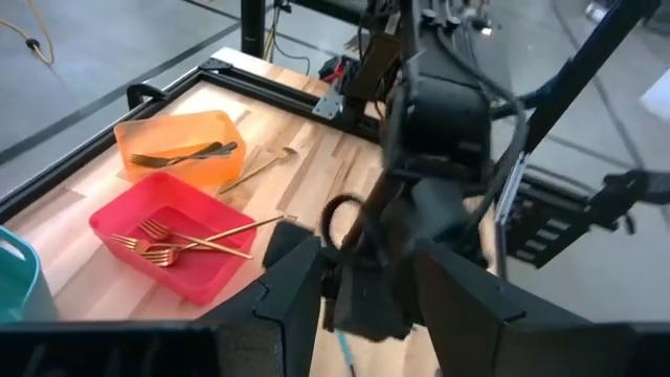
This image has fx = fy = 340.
fingertip approach distance the teal bin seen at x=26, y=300 (mm) ... 158
horizontal and vertical TCP correction for the teal bin (mm) ... left 296, then down 143
